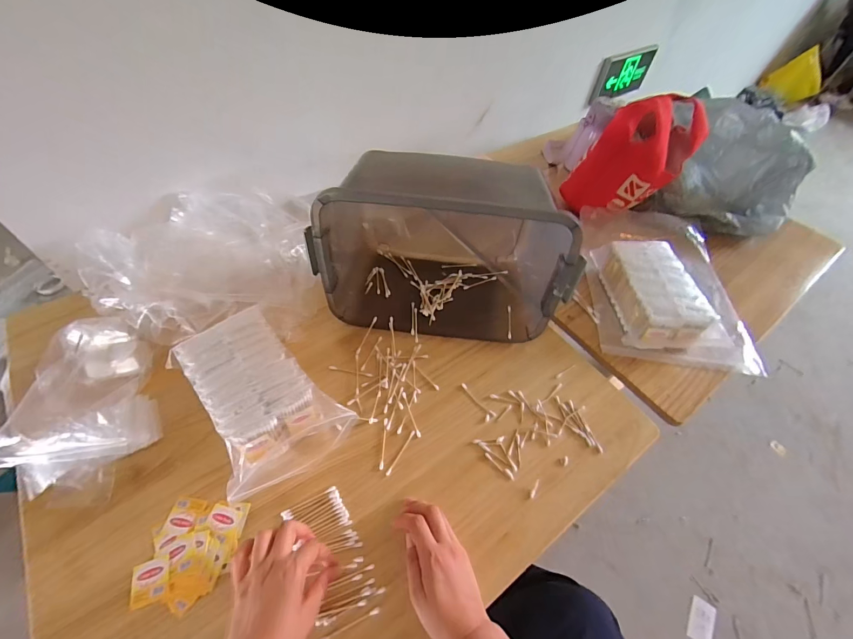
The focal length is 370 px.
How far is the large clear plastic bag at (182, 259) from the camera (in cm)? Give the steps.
Endpoints: (77, 274), (310, 265)
Real span ≈ 40.8 cm
Apparent span = √((310 - 77)² + (274 - 265)²) = 233 px
Distance from the camera = focal length × real span / apparent span = 370 × 40.8 / 233 = 64.8 cm
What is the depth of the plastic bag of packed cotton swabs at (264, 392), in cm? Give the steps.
Endpoints: (225, 319), (300, 473)
Real span ≈ 24.5 cm
Apparent span = √((300 - 225)² + (473 - 319)²) = 171 px
Distance from the camera = focal length × real span / apparent span = 370 × 24.5 / 171 = 53.0 cm
